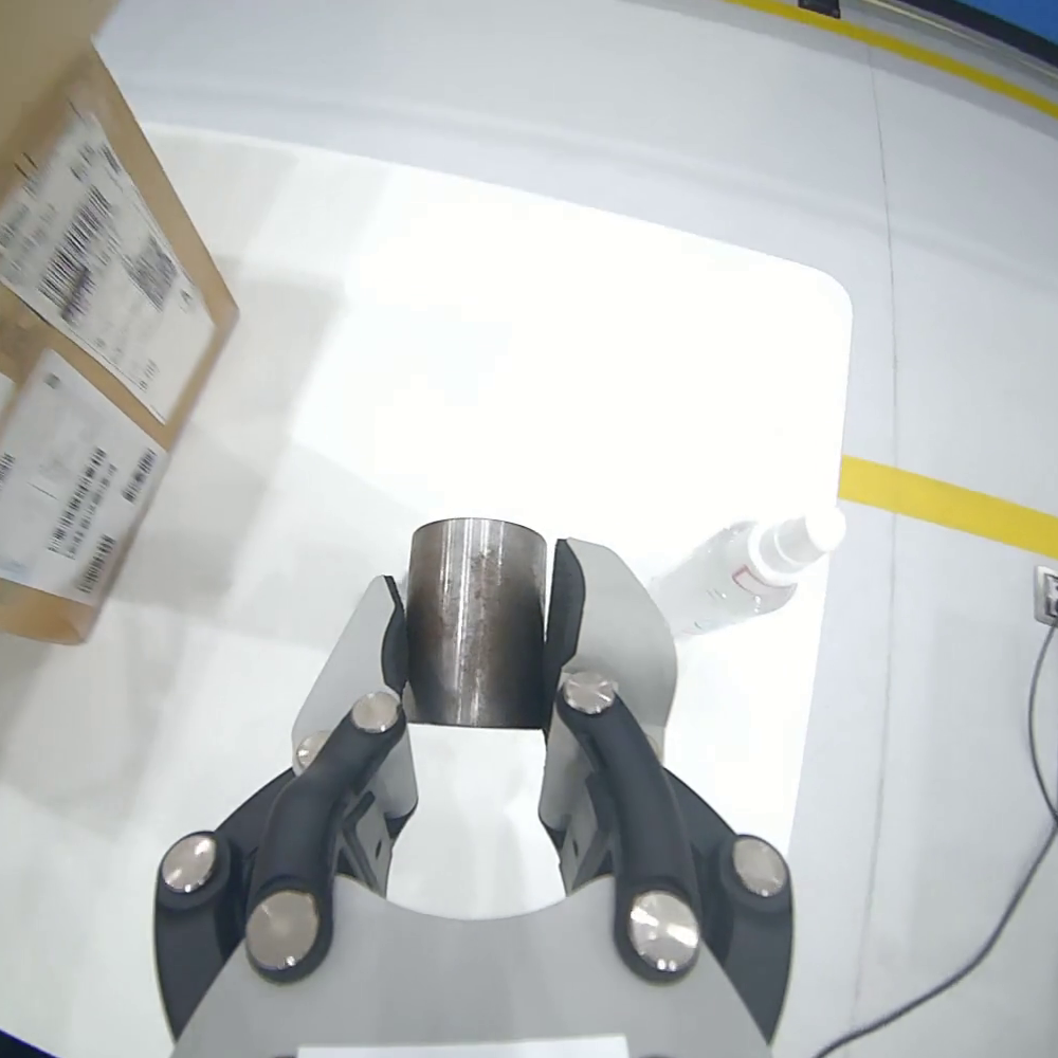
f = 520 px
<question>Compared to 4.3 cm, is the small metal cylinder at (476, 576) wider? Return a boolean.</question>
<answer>false</answer>
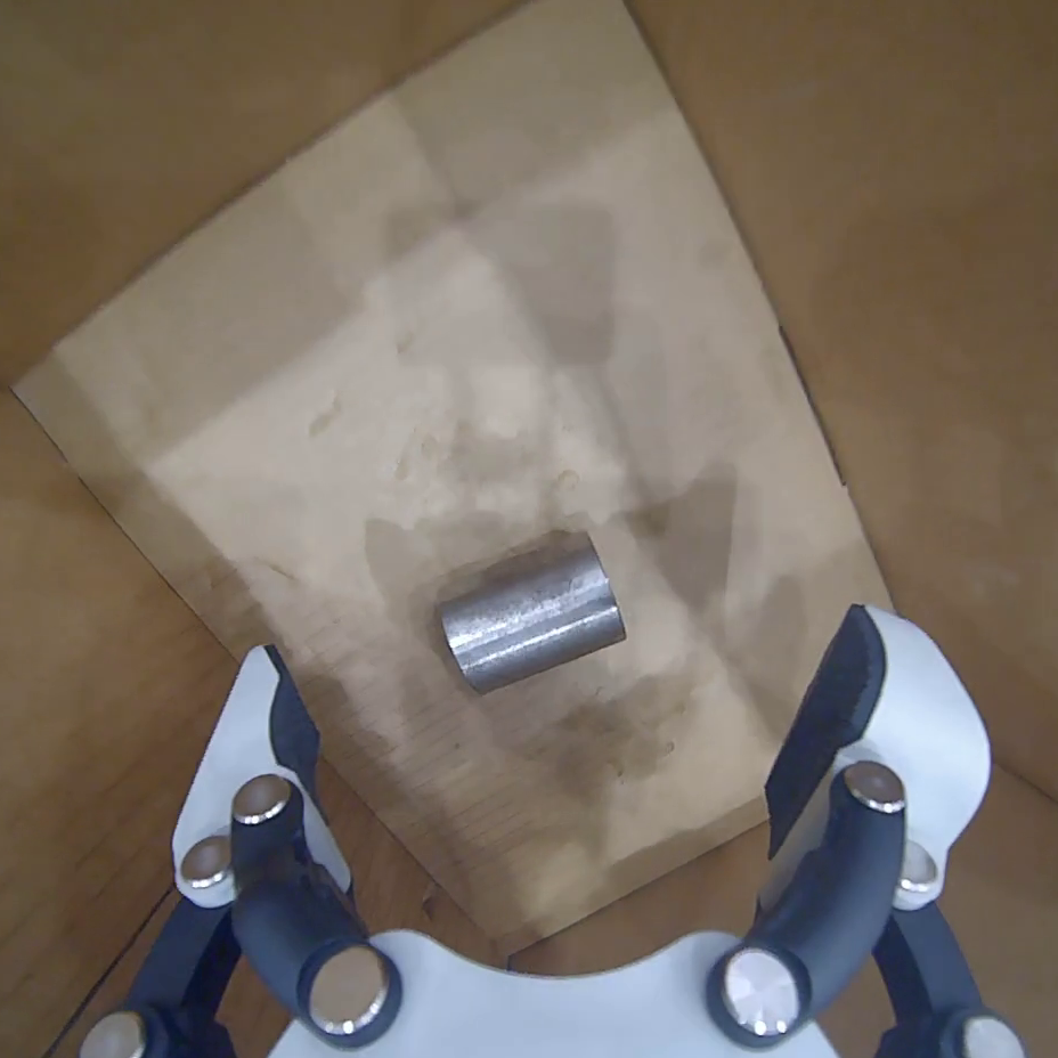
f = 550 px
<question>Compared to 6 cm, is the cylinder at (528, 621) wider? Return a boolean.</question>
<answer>false</answer>
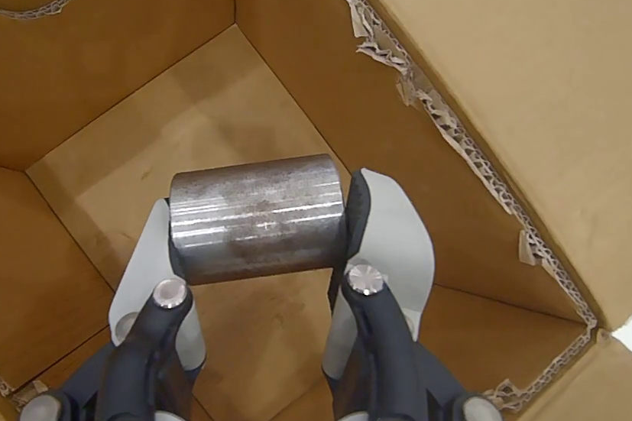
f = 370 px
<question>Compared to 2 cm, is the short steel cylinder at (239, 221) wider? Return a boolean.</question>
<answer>true</answer>
